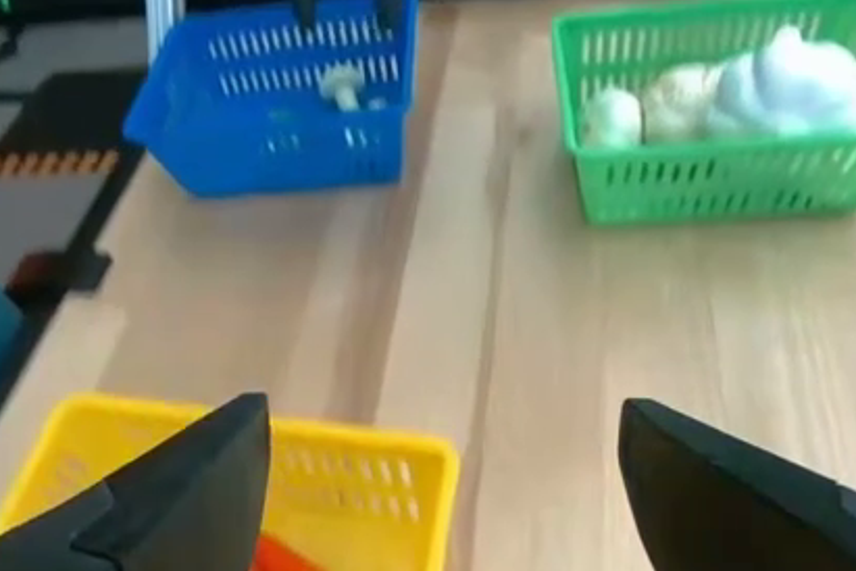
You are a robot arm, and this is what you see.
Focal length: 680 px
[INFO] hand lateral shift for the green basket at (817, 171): 174mm right
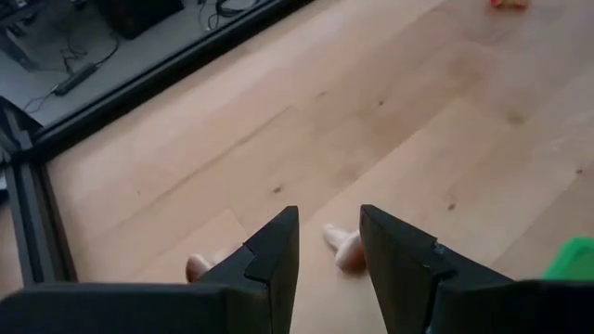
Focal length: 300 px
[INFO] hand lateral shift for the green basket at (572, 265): 97mm right
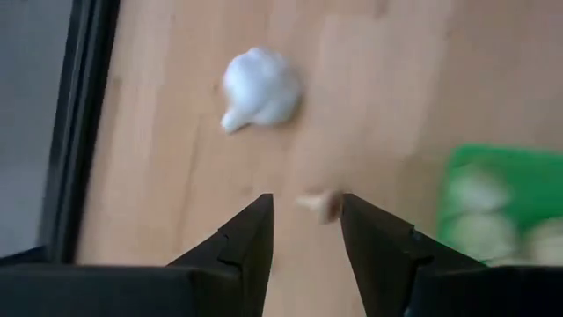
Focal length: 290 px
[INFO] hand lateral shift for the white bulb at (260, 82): 26mm left
